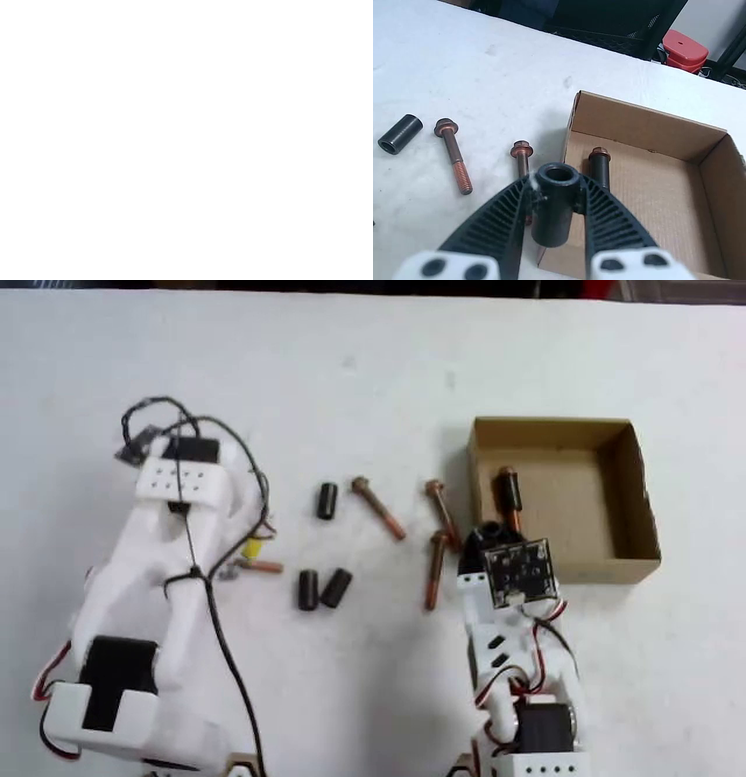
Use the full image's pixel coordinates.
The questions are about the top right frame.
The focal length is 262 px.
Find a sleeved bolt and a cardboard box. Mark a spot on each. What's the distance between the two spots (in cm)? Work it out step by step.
Sleeved bolt: pixel (600, 166), depth ≈ 28.8 cm
Cardboard box: pixel (647, 124), depth ≈ 32.1 cm
Difference in the image plane ≈ 7.7 cm
Depth difference = 32.1 - 28.8 = 3.3 cm
Straight-line distance = √(difference in the image plane² + depth difference²) = √(7.7² + 3.3²) = 8.4 cm
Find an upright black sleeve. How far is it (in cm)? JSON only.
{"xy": [554, 219], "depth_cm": 12.7}
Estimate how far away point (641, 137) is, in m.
0.340
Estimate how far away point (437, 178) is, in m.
0.252
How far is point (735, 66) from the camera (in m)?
2.095
